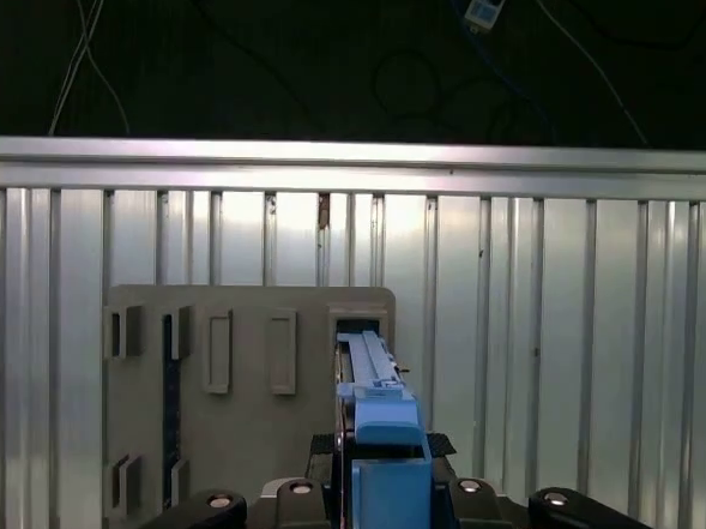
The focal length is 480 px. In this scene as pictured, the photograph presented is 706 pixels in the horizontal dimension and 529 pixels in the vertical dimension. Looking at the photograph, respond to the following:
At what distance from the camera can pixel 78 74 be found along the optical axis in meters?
1.169

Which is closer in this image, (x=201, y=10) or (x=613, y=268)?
(x=613, y=268)

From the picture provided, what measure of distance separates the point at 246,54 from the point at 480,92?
585 millimetres

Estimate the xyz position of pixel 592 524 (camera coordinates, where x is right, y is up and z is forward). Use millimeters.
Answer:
(51, -55, 99)

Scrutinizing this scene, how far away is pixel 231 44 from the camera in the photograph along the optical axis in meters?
1.173

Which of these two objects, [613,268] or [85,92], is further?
[85,92]

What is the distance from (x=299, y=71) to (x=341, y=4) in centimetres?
19.4

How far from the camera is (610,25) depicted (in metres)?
1.193

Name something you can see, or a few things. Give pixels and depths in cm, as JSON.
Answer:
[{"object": "disk", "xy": [372, 377], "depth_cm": 17.0}, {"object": "holder", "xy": [247, 389], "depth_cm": 34.1}]

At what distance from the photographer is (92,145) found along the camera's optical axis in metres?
0.347

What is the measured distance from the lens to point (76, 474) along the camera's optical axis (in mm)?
347

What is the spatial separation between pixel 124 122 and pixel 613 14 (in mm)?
1245

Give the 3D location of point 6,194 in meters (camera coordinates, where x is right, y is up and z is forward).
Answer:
(-0.259, 0.052, 0.349)

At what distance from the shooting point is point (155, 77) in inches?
46.15

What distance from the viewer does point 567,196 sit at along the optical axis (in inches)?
13.96

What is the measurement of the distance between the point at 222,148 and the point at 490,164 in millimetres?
198

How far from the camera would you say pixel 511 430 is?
13.98 inches
